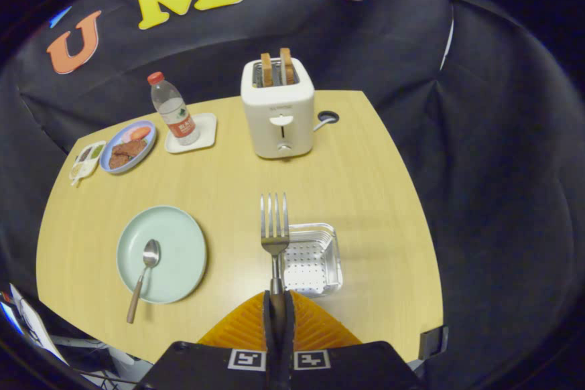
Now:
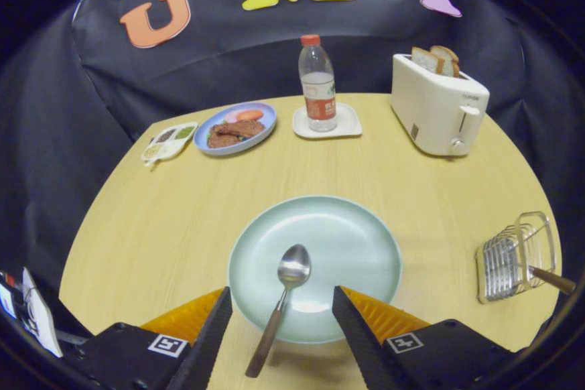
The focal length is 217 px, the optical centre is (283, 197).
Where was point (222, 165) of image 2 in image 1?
[118, 180]
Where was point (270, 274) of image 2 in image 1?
[140, 259]
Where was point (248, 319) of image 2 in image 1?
[128, 287]
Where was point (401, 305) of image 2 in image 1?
[215, 284]
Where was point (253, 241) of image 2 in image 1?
[130, 238]
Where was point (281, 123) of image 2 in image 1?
[159, 140]
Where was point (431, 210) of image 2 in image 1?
[250, 210]
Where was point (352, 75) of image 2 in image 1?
[232, 78]
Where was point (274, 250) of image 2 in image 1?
[141, 244]
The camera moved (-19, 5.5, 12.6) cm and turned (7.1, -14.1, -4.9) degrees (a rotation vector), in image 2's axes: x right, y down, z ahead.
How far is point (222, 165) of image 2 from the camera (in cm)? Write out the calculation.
Match in image 1: (118, 180)
Lens distortion: too large to triangulate
Depth by eye ≈ 42.4 cm
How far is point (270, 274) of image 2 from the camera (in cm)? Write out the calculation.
Match in image 1: (140, 259)
Lens distortion: too large to triangulate
Depth by eye ≈ 25.5 cm
